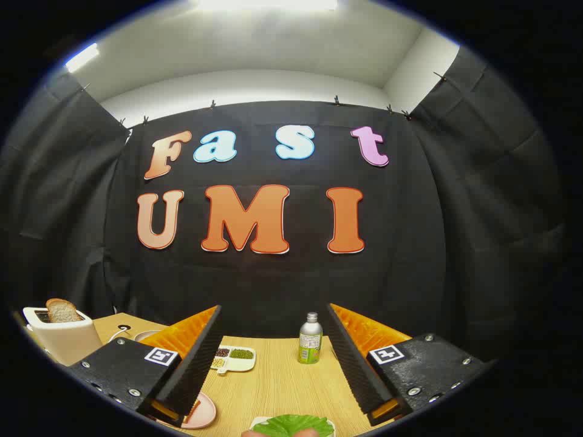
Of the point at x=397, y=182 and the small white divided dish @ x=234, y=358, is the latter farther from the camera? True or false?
False
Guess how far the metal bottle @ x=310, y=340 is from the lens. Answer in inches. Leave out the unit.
16.1
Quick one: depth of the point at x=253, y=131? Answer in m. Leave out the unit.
0.990
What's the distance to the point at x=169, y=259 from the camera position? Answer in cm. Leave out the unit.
78.9
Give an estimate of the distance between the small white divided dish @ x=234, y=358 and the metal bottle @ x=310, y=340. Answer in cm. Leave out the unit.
22.8
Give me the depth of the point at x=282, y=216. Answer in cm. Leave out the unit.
83.2
